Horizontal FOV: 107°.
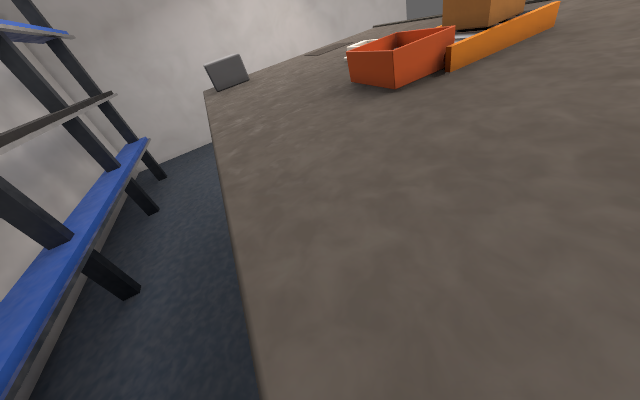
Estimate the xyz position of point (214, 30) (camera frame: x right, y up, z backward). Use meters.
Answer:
(-1.303, 2.093, -2.962)

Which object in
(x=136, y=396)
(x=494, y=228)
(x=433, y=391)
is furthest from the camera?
(x=136, y=396)

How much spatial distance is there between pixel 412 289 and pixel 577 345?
9.6cm

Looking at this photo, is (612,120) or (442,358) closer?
(442,358)

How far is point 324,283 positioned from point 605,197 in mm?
263

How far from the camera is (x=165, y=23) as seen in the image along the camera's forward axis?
2.756m

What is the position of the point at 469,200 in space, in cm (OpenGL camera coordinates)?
(15.8, -0.1, -25.3)

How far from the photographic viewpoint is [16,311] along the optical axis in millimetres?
883

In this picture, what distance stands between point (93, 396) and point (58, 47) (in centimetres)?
271.3

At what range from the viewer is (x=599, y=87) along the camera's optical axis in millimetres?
355

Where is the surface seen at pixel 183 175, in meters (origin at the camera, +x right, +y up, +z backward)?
(-1.610, 0.289, -2.828)

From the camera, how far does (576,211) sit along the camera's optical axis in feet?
0.693

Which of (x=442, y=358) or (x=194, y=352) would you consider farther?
(x=194, y=352)

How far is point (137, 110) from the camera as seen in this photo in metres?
3.027

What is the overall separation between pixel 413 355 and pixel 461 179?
0.204 meters

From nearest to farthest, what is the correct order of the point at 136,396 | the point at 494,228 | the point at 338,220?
the point at 494,228 < the point at 338,220 < the point at 136,396

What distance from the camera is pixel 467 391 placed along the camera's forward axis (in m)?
0.141

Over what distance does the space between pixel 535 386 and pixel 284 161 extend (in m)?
0.401

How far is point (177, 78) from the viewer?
3037 mm

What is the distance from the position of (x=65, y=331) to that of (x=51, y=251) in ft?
2.000

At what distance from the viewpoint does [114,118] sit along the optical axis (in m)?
2.446

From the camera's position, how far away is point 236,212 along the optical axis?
0.353m

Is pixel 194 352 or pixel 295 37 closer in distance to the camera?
pixel 194 352
